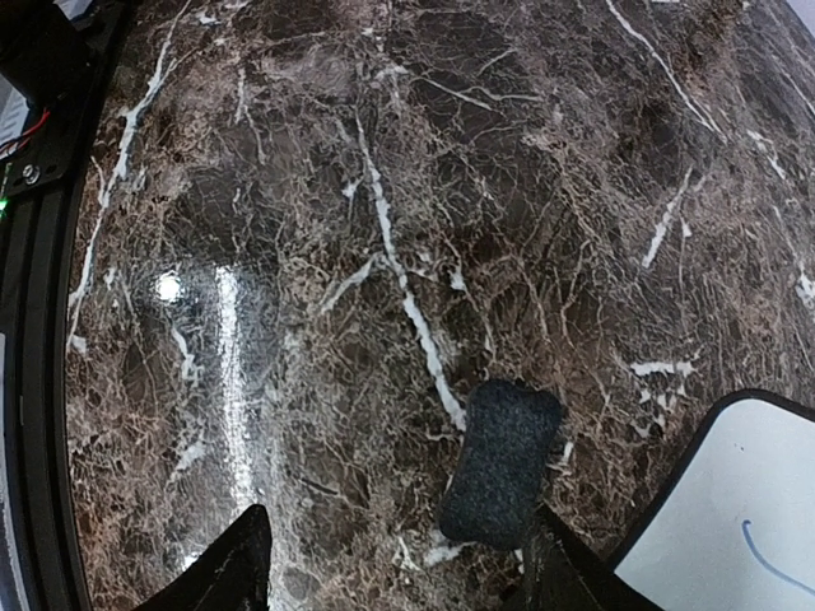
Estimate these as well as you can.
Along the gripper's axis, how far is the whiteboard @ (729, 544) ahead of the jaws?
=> 7 mm
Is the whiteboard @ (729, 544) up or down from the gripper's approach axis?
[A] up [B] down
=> [B] down
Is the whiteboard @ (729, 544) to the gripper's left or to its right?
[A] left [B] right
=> [B] right
